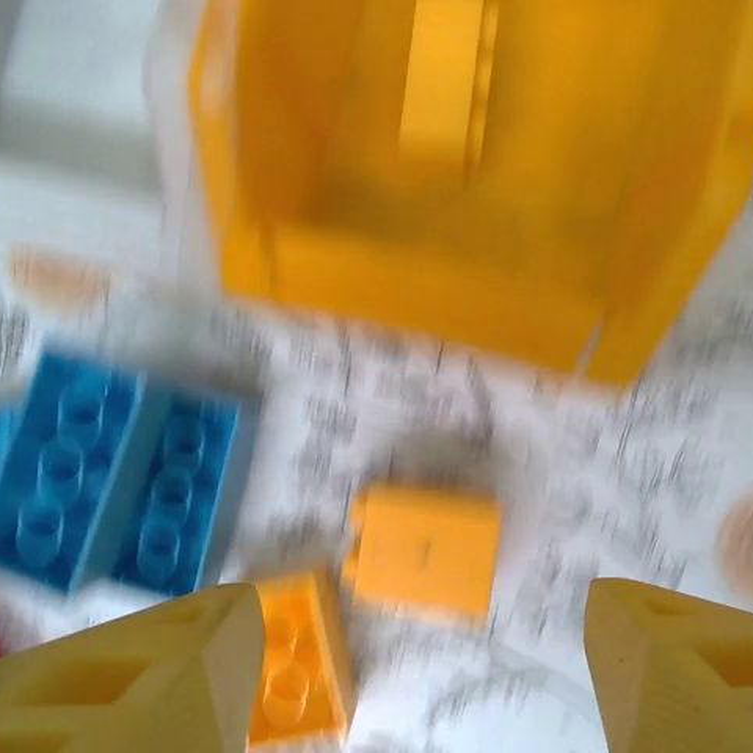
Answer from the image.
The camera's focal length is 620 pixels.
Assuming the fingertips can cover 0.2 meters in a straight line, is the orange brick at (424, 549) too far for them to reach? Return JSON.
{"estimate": false}
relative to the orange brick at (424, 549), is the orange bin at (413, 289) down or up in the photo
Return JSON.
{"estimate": "up"}
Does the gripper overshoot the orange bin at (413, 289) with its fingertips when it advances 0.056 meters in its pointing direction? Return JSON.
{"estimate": false}
